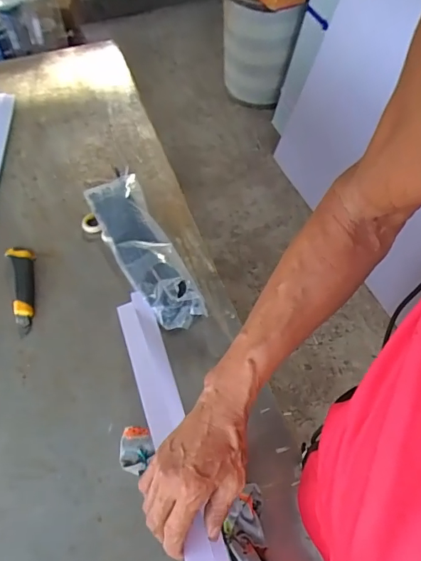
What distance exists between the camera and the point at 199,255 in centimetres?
76.9

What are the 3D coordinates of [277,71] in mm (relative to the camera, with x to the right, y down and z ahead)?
(324, -993, 2259)

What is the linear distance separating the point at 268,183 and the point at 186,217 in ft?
4.26

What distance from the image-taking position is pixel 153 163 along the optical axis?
0.92 m

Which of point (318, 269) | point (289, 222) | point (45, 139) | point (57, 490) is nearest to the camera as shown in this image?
point (318, 269)

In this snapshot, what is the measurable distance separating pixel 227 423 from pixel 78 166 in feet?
2.23

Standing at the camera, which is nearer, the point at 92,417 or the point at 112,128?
the point at 92,417

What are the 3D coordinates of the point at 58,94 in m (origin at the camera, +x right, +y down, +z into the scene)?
(-0.338, -0.408, 1.051)

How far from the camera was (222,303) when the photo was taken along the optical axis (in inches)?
27.54

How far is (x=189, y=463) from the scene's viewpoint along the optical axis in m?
0.38

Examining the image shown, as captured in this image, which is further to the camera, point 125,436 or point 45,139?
point 45,139

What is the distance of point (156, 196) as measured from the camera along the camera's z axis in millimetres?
845

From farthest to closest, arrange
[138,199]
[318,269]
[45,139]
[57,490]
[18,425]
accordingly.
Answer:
1. [45,139]
2. [138,199]
3. [18,425]
4. [57,490]
5. [318,269]

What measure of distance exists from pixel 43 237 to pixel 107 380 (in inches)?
12.18

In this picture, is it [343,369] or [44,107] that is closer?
[44,107]

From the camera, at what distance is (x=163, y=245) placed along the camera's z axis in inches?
29.66

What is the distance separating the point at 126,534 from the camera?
0.51 metres

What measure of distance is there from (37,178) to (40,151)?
0.07 meters

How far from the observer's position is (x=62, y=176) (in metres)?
0.89

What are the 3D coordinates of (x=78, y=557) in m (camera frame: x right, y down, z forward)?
(-0.155, 0.324, 0.490)

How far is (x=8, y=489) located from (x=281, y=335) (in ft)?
1.33

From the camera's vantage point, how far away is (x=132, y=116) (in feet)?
3.30

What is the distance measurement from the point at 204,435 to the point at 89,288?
1.338ft
